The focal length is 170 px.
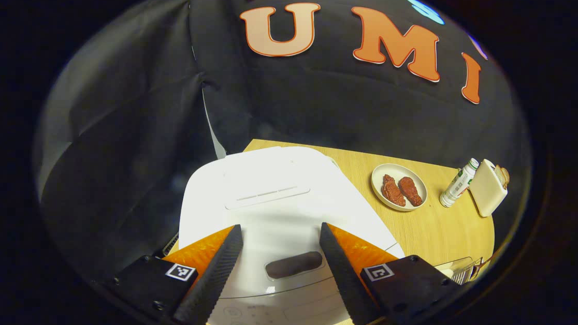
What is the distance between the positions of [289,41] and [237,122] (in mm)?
494

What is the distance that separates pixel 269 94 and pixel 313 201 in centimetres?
58.7

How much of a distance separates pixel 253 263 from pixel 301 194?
109 mm

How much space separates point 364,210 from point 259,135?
2.265ft

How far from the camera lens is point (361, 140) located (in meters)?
0.635

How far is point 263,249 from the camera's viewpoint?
0.484ft

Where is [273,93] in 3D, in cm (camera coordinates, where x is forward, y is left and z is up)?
(62.7, 6.0, 32.1)

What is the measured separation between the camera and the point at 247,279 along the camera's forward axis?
4.64 inches

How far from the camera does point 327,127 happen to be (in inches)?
25.58

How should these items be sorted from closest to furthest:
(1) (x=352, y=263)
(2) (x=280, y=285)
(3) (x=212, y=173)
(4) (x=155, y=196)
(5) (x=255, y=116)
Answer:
(1) (x=352, y=263) → (2) (x=280, y=285) → (3) (x=212, y=173) → (4) (x=155, y=196) → (5) (x=255, y=116)

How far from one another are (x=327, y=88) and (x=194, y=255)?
0.636 m

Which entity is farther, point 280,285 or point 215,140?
point 215,140

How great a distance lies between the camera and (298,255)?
0.142 metres

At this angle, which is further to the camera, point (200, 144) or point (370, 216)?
point (200, 144)

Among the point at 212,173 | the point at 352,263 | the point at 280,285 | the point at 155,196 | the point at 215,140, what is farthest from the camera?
the point at 215,140

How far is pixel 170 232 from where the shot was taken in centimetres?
58.1

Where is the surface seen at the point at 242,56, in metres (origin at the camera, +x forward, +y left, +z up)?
(0.544, 0.191, 0.509)

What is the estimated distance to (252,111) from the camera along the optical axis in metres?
0.711

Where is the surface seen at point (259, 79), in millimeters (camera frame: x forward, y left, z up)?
(600, 117, 389)

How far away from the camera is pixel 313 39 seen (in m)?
0.428

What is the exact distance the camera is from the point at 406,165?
1.725ft

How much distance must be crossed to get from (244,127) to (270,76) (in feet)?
1.038

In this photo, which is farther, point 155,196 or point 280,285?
point 155,196
